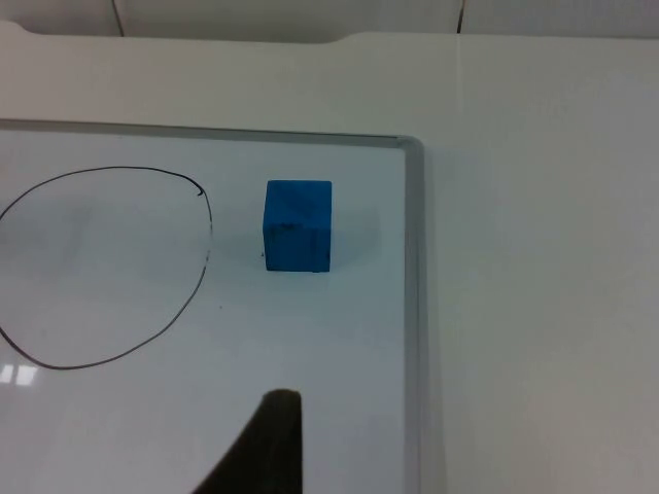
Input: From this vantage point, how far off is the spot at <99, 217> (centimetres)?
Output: 51.6 cm.
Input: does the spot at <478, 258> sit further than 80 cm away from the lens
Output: Nope.
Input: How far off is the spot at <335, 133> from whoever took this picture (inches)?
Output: 23.2 in or so.
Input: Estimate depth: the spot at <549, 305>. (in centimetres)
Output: It's roughly 45.5 cm from the lens.
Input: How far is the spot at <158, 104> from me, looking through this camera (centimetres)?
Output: The camera is 62.5 cm from the spot at <158, 104>.
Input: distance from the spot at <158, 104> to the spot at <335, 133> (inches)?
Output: About 7.2 in apart.
